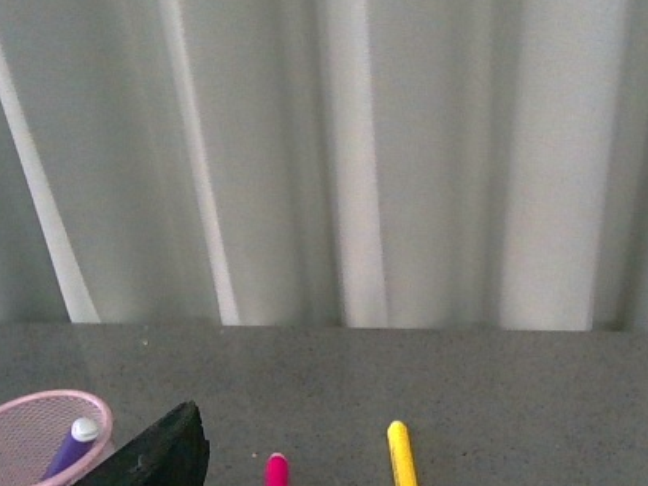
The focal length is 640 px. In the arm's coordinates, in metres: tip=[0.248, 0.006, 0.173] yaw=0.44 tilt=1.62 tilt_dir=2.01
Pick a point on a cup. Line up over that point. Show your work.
Cup: pixel (23, 453)
Going straight down, the gripper lands: below the picture
Error right in the picture ≈ -0.252 m
Error up in the picture ≈ 0.223 m
Picture right, in the arm's axes = (cos(yaw), sin(yaw)) = (cos(0.44), sin(0.44)) = (0.905, 0.426)
Picture up, in the arm's axes = (-sin(yaw), cos(yaw)) = (-0.426, 0.905)
Move = error right × picture right + error up × picture up = -0.252 × (0.905, 0.426) + 0.223 × (-0.426, 0.905) = (-0.323, 0.094) m
Goal = tip + move = (0.248, 0.006) + (-0.323, 0.094) = (-0.075, 0.100) m
Distance to move = √((-0.323)² + 0.094²) = 0.336 m
Lined up before moving (within 0.02 m)? 0.336 ≥ 0.02, so no
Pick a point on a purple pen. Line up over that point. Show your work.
Purple pen: pixel (73, 442)
Going straight down, the gripper lands: below the picture
Error right in the picture ≈ -0.207 m
Error up in the picture ≈ 0.208 m
Picture right, in the arm's axes = (cos(yaw), sin(yaw)) = (cos(0.44), sin(0.44)) = (0.905, 0.426)
Picture up, in the arm's axes = (-sin(yaw), cos(yaw)) = (-0.426, 0.905)
Move = error right × picture right + error up × picture up = -0.207 × (0.905, 0.426) + 0.208 × (-0.426, 0.905) = (-0.276, 0.100) m
Goal = tip + move = (0.248, 0.006) + (-0.276, 0.100) = (-0.028, 0.106) m
Distance to move = √((-0.276)² + 0.100²) = 0.294 m
Lined up before moving (within 0.02 m)? 0.294 ≥ 0.02, so no
